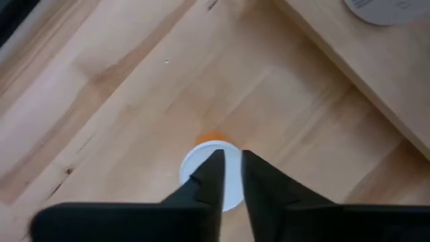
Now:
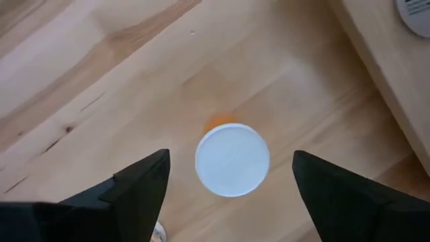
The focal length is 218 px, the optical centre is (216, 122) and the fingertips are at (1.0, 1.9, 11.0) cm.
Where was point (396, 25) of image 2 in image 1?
[349, 19]
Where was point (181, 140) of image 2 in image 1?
[172, 164]
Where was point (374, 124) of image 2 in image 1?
[360, 112]
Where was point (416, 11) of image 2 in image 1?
[363, 4]
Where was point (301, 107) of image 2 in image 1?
[284, 111]
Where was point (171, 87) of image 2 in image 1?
[156, 115]
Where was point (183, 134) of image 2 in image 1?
[173, 159]
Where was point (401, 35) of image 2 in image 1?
[357, 26]
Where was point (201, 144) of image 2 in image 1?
[182, 168]
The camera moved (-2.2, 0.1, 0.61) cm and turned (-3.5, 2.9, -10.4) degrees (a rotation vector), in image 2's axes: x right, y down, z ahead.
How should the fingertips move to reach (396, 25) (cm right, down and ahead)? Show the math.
Match in image 1: (349, 19)
Lens distortion: small
Without the rotation = (349, 19) rotated by (3.5, -2.9, 10.4) degrees = (355, 31)
Shift in x = 355 - 396 = -41 px
Pixels from centre = 355 - 216 = 139 px
Depth = (focal length × move right - pixels from centre × move ahead) / shift = (218 × (-2.2) - 139 × 0.61) / (-41) = (-479.6 - 84.79) / (-41) = -564.39 / (-41) = 13.8 cm
Right of the camera = (x - centre x) × depth / focal length = (396 - 216) × 13.8 / 218 = 11.4 cm
Down from the camera = (y - centre y) × depth / focal length = (25 - 122) × 13.8 / 218 = -6.1 cm
From the fingertips = (right, down, depth) - fingertips = (11.4, -6.1, 13.8) - (1.0, 1.9, 11.0) = (10.4, -8.0, 2.8) cm
Between the fingers? no
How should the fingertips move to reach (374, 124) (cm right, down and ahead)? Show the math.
Match in image 1: (360, 112)
Lens distortion: small
Without the rotation = (360, 112) rotated by (3.5, -2.9, 10.4) degrees = (345, 124)
Shift in x = 345 - 374 = -29 px
Pixels from centre = 345 - 216 = 129 px
Depth = (focal length × move right - pixels from centre × move ahead) / shift = (218 × (-2.2) - 129 × 0.61) / (-29) = (-479.6 - 78.69) / (-29) = -558.29 / (-29) = 19.3 cm
Right of the camera ≈ 14.2 cm
Down from the camera ≈ 0.1 cm
From the fingertips = (right, down, depth) - fingertips = (14.2, 0.1, 19.3) - (1.0, 1.9, 11.0) = (13.2, -1.8, 8.3) cm
Between the fingers? no
